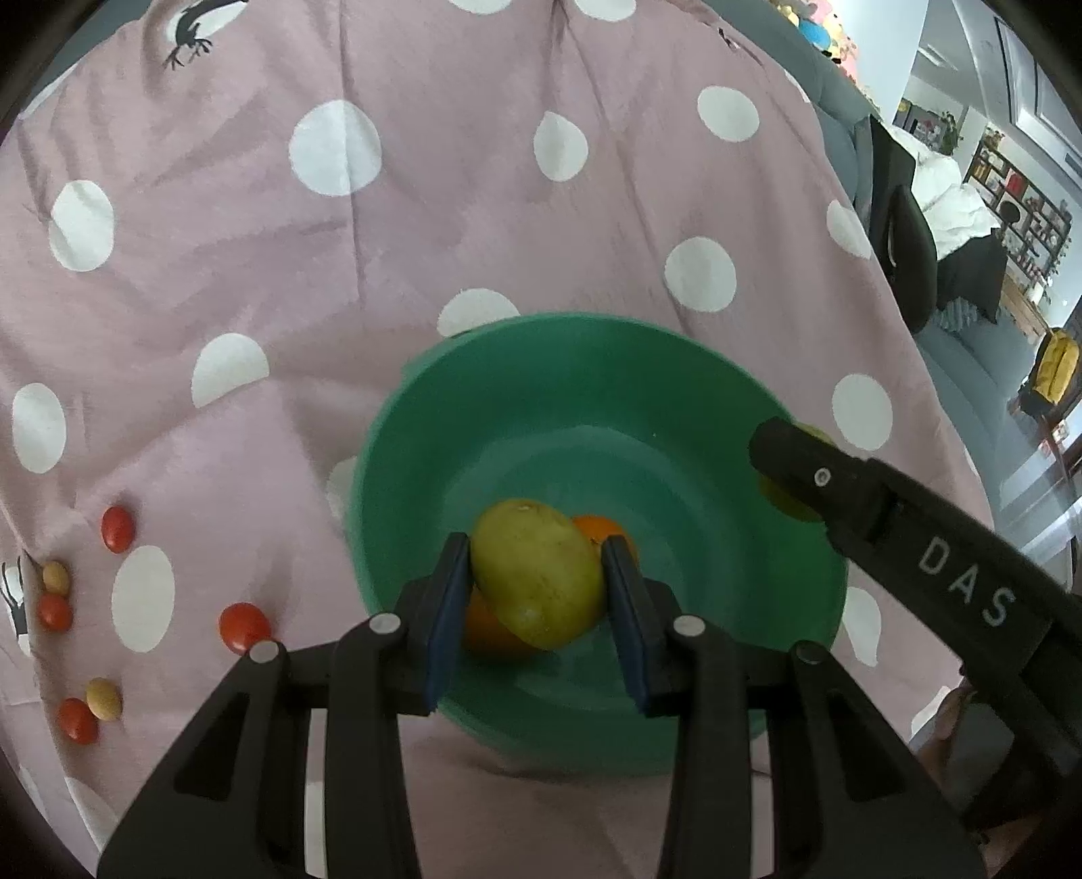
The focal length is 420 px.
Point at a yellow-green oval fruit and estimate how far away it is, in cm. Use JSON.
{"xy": [538, 582], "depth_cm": 10.1}
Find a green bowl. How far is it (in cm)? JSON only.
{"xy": [542, 325], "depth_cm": 20.3}
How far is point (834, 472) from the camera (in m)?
0.088
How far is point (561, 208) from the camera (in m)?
0.327
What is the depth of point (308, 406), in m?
0.212
